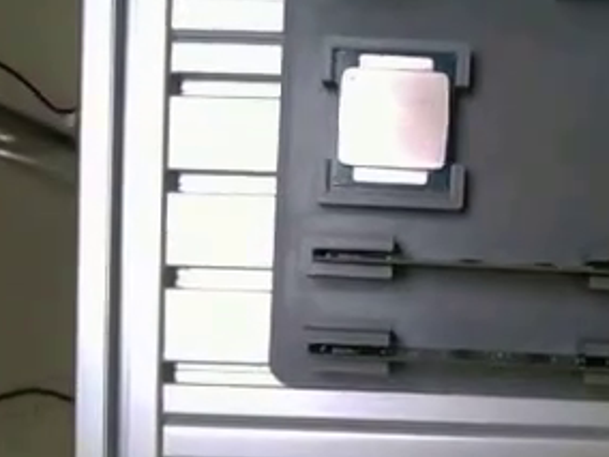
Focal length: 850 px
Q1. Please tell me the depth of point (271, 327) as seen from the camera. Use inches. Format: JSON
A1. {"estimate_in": 13.7}

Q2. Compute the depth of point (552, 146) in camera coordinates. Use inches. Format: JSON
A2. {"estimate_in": 13.2}

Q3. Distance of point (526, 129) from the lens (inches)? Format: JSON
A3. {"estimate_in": 13.2}

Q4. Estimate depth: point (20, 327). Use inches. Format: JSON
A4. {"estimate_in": 48.6}

